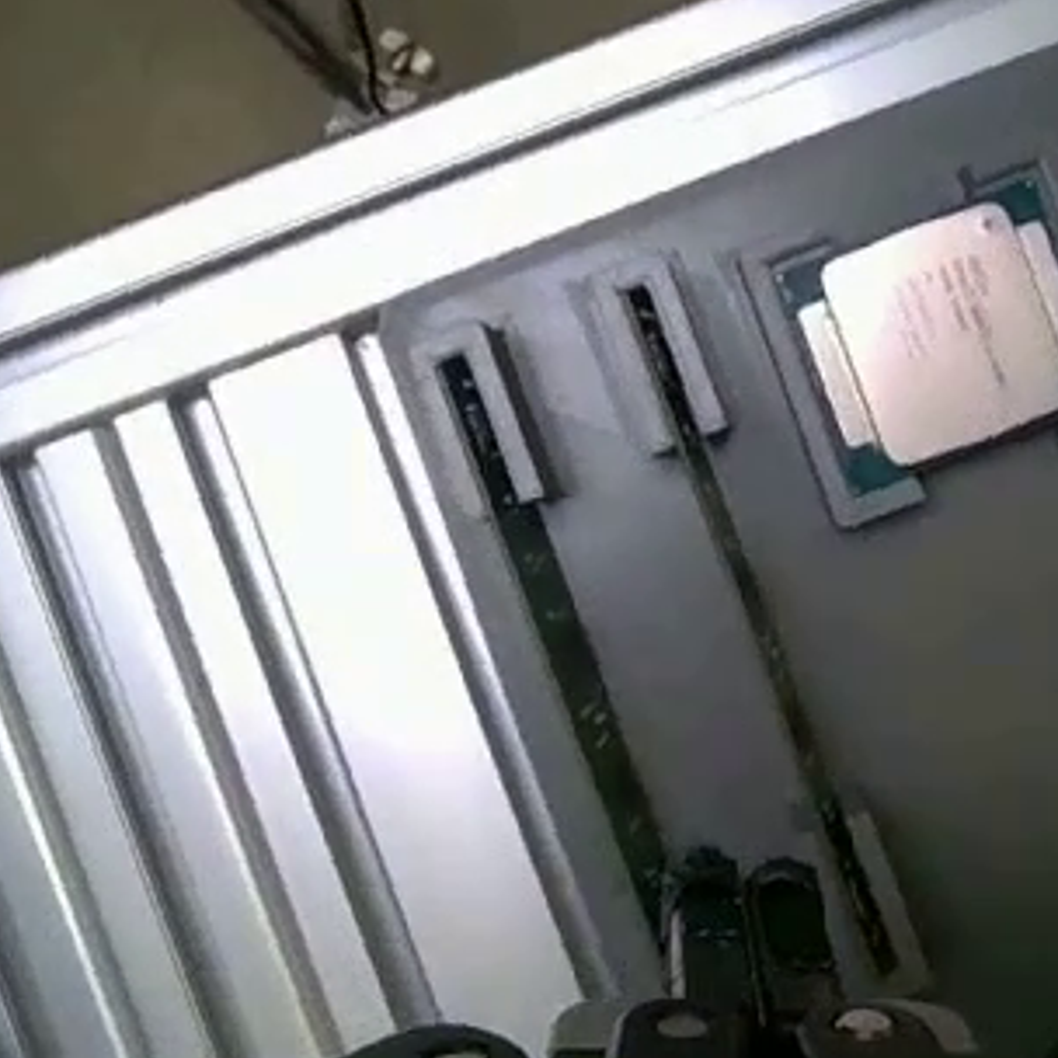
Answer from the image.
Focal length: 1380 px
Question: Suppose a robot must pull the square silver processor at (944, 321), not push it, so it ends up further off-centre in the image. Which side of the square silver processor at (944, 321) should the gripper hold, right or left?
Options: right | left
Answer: right

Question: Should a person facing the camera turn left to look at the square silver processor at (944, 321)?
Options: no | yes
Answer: yes

